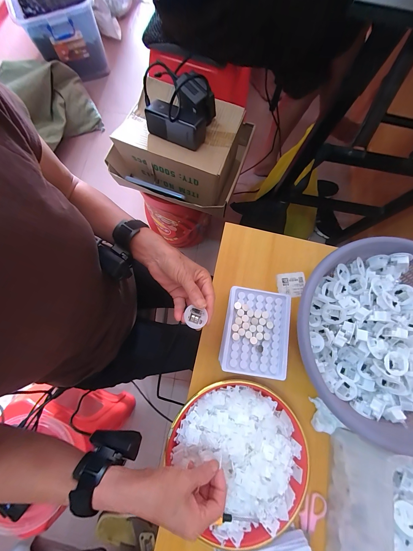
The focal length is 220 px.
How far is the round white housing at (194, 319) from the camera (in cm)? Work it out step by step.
Endpoints: (192, 305), (192, 329)
Actual size: about 3.3 cm
Size in the image = 329 - 305 = 24 px
Distance from the camera = focal length * actual size / size in the image = 220 * 3.3 / 24 = 30.2 cm
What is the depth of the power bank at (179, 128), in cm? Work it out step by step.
Endpoints: (144, 112), (205, 136)
Actual size: about 14.4 cm
Size in the image = sqrt((205 - 144)^2 + (136 - 112)^2) = 66 px
Distance from the camera = focal length * actual size / size in the image = 220 * 14.4 / 66 = 48.0 cm
